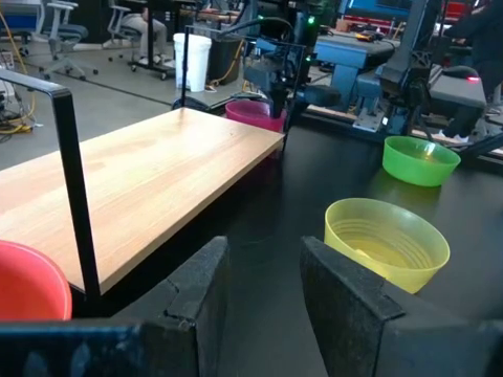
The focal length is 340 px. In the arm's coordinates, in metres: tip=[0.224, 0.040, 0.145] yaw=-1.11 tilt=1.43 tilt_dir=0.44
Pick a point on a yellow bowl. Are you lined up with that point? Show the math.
Yellow bowl: pixel (376, 234)
Spot straight below the gripper: below the image
Gap right in the image ~ 0.172 m
Gap up in the image ~ 0.231 m
Image right, in the arm's axes = (cos(yaw), sin(yaw)) = (cos(-1.11), sin(-1.11)) = (0.445, -0.896)
Image up, in the arm's axes = (-sin(yaw), cos(yaw)) = (0.896, 0.445)
Move = gap right * image right + gap up * image up = 0.172 * (0.445, -0.896) + 0.231 * (0.896, 0.445) = (0.284, -0.051) m
Goal = tip + move = (0.224, 0.040) + (0.284, -0.051) = (0.508, -0.011) m
Length of the move = sqrt(0.284**2 + (-0.051)**2) = 0.289 m
Lined up (within 0.02 m)? 0.289 >= 0.02, so no
